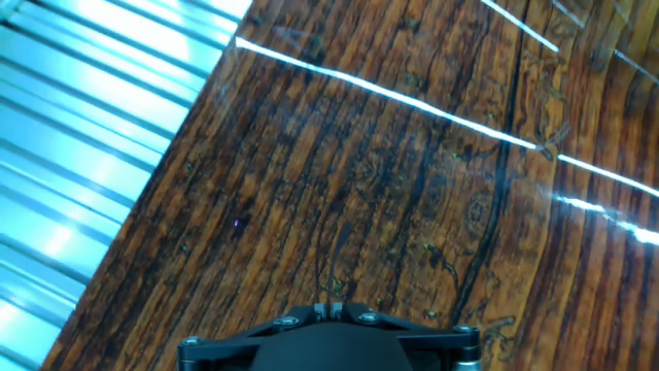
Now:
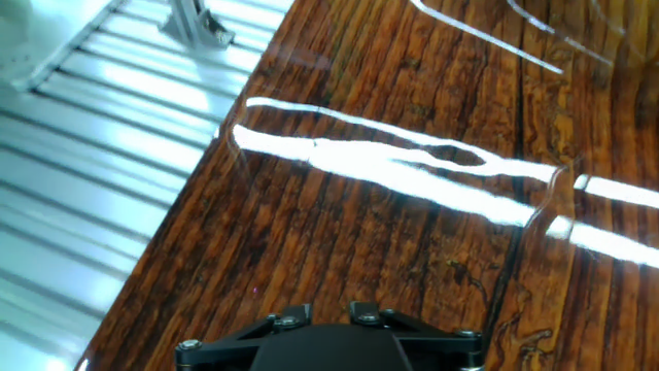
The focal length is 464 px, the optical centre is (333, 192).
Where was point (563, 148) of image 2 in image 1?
[550, 135]
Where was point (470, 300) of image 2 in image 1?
[442, 284]
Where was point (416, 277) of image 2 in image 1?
[394, 259]
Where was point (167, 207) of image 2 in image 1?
[149, 169]
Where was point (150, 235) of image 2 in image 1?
[133, 198]
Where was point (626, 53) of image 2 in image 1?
[629, 37]
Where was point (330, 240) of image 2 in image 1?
[313, 216]
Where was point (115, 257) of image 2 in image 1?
[96, 219]
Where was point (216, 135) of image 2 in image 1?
[202, 91]
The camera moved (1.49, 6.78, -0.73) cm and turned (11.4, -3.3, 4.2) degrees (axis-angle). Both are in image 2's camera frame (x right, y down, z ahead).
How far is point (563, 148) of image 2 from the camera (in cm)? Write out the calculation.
Match in image 1: (550, 135)
Lens distortion: small
Without the rotation = (550, 135) rotated by (-11.4, 3.3, -4.2) degrees = (580, 210)
Shift in y = 210 - 148 = 62 px
Pixels from centre = 210 - 192 = 18 px
Depth = (focal length * move down - pixels from centre * move ahead) / shift = (464 * 6.78 - 18 * (-0.73)) / 62 = (3145.92 - (-13.14)) / 62 = 3159.06 / 62 = 51.0 cm
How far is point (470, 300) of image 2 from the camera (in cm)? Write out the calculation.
Match in image 1: (442, 284)
Lens distortion: small
Without the rotation = (442, 284) rotated by (-11.4, 3.3, -4.2) degrees = (489, 377)
Shift in y = 377 - 300 = 77 px
Pixels from centre = 377 - 192 = 185 px
Depth = (focal length * move down - pixels from centre * move ahead) / shift = (464 * 6.78 - 185 * (-0.73)) / 77 = (3145.92 - (-135.05)) / 77 = 3280.97 / 77 = 42.6 cm
